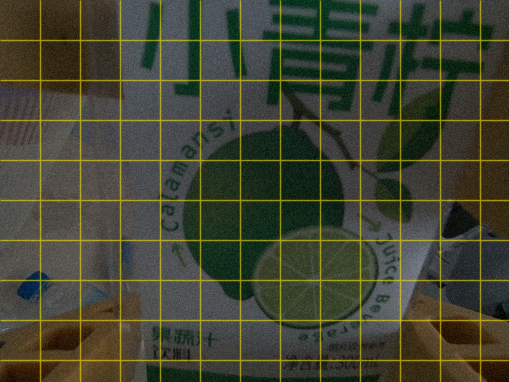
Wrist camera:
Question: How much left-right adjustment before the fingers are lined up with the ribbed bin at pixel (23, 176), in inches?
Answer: left by 9

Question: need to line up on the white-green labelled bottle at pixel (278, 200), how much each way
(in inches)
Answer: right by 0; up by 2

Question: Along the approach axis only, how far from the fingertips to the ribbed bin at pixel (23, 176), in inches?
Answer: 9

